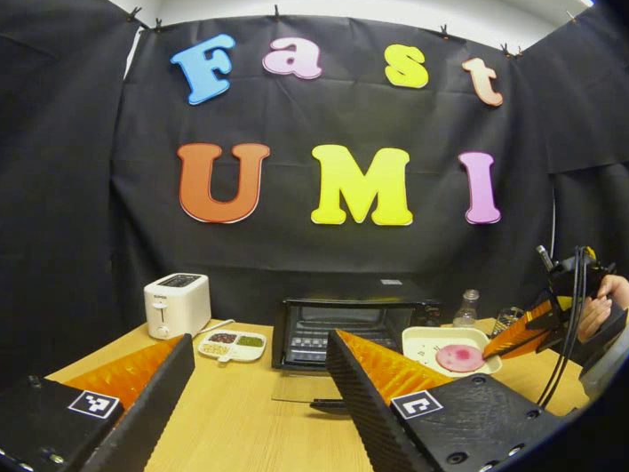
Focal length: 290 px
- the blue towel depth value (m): Can't see any blue towel.
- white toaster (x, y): (177, 305)
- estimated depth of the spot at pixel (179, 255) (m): 0.884
